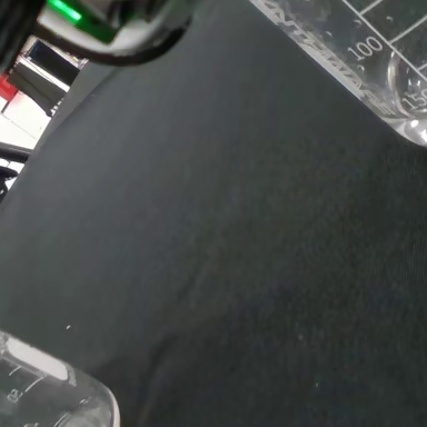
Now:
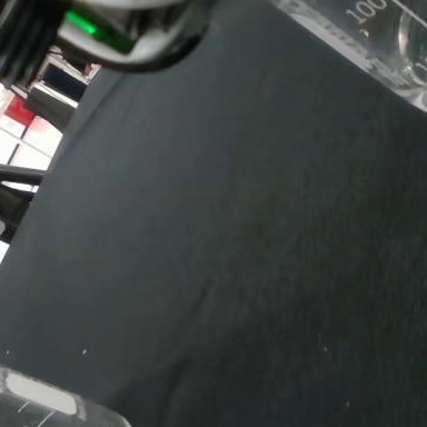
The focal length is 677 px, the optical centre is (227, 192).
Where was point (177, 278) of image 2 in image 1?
[165, 265]
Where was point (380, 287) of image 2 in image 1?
[354, 287]
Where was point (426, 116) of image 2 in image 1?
[407, 142]
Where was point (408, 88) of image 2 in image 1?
[394, 117]
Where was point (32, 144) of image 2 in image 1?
[12, 118]
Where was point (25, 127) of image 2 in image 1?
[6, 101]
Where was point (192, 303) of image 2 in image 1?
[179, 288]
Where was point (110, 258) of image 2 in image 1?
[99, 241]
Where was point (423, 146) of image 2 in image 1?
[402, 168]
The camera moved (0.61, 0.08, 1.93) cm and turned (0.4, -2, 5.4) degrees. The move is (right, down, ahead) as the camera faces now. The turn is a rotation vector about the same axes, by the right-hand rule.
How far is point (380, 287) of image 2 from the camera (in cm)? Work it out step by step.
Match in image 1: (354, 287)
Lens distortion: small
With the camera's turn undone = (354, 287) rotated by (-0.4, 2, -5.4) degrees = (387, 279)
Parallax in y = 279 - 287 = -8 px, too small to triangulate
Estimated depth ~ 14.0 cm
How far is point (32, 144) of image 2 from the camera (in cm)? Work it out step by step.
Match in image 1: (12, 118)
Lens distortion: small
With the camera's turn undone = (12, 118) rotated by (-0.4, 2, -5.4) degrees = (32, 143)
Parallax in y = 143 - 144 = -1 px, too small to triangulate
Estimated depth ~ 552.9 cm
